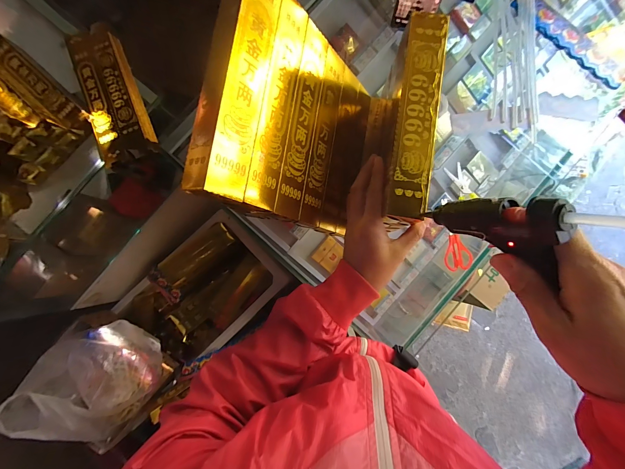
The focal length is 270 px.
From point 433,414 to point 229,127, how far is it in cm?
31.1

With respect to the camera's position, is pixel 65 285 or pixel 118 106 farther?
pixel 65 285

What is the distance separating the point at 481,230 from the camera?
0.216 metres

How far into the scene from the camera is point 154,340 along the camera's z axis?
0.774 metres

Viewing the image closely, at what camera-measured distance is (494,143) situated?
0.685m

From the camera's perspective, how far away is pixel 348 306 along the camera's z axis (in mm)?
312

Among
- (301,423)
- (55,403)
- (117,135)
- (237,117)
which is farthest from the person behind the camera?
(55,403)

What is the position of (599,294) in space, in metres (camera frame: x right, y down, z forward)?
(0.175, 0.037, 0.168)

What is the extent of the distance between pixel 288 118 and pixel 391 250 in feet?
0.618

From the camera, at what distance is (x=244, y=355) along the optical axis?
306 mm

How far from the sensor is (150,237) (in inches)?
32.62

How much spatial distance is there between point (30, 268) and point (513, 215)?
1.070 metres

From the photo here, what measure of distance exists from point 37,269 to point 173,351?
488 mm

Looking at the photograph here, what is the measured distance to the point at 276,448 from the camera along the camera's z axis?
0.621 feet

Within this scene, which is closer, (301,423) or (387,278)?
(301,423)

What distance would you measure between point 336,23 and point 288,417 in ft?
2.228

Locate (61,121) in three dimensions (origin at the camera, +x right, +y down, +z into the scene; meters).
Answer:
(-0.442, -0.199, 0.484)

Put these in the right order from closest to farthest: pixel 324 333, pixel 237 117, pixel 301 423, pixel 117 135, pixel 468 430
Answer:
pixel 301 423 → pixel 237 117 → pixel 324 333 → pixel 117 135 → pixel 468 430

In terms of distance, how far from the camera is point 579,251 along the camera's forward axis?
0.178m

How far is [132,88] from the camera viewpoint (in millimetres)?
514

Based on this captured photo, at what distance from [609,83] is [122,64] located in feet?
2.930

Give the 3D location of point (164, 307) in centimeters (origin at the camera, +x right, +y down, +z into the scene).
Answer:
(-49.8, 24.7, 92.7)

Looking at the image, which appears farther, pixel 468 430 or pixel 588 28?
pixel 468 430
